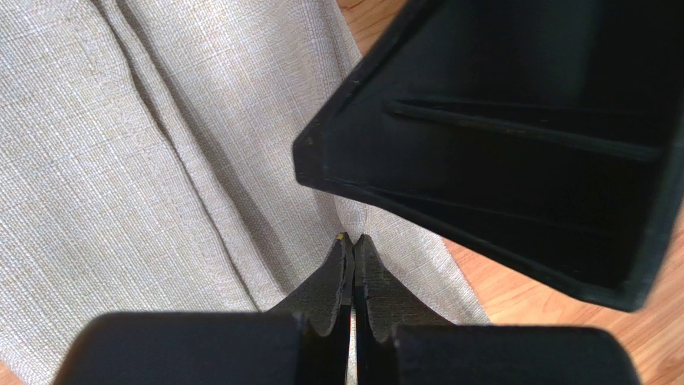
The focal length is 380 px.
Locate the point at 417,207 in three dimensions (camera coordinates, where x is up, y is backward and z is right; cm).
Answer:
(-0.4, -8.7, 1.7)

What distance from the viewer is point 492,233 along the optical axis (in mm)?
76

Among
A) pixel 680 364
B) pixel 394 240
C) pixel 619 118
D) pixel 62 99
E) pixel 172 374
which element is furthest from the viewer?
pixel 680 364

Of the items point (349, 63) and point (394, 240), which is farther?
point (394, 240)

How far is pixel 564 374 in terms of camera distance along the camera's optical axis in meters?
0.030

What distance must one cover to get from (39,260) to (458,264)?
0.167m

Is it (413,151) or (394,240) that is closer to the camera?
(413,151)

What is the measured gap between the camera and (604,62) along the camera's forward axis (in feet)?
0.205

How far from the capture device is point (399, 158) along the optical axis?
0.285 ft

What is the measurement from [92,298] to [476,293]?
16.6cm

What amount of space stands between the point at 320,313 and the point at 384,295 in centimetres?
1.8

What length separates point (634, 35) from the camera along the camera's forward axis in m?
0.059

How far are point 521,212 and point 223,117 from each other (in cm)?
10.6

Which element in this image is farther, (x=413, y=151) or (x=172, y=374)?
(x=413, y=151)

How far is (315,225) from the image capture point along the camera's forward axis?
15.7 cm

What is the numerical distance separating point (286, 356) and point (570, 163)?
2.43 inches

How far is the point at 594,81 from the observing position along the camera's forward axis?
6.5 centimetres

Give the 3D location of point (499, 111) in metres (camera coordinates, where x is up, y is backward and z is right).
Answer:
(0.016, -0.073, 0.031)

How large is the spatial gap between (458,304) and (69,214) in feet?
0.544

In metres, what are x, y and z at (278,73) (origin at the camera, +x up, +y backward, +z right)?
(0.043, -0.140, -0.023)

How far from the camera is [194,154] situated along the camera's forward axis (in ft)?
0.457

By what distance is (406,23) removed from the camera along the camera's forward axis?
0.073 meters

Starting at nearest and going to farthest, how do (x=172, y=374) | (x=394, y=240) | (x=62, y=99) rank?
(x=172, y=374)
(x=62, y=99)
(x=394, y=240)
